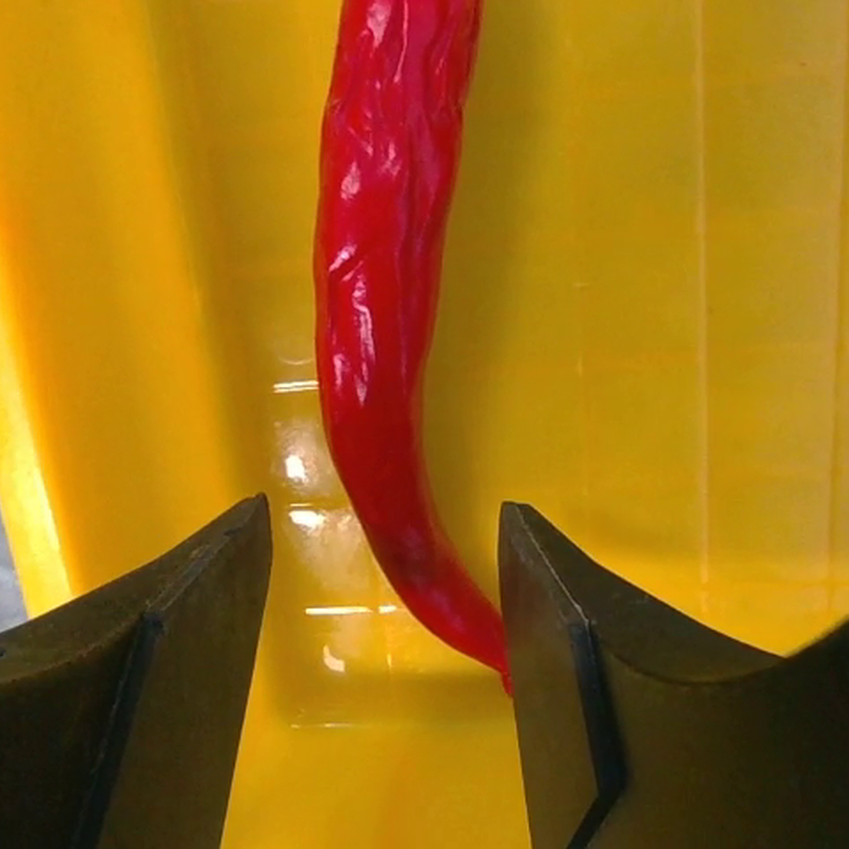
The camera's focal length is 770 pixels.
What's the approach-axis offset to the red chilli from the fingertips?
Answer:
approx. 44 mm
